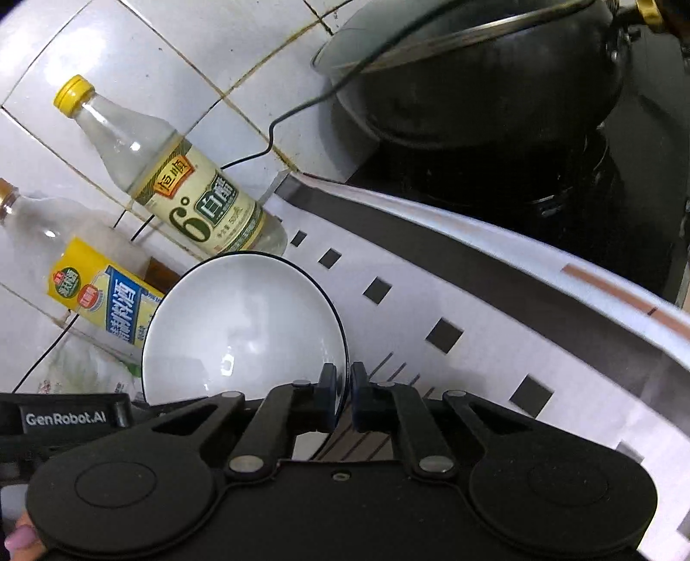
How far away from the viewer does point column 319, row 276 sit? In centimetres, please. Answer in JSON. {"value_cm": 23.7}
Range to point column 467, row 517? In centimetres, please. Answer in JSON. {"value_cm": 4.2}
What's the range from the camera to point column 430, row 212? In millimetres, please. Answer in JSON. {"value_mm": 200}
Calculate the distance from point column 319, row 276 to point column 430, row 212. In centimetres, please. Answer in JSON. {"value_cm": 9.3}
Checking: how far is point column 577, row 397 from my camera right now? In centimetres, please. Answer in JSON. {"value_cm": 10.4}
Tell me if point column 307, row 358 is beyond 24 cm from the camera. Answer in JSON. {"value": false}
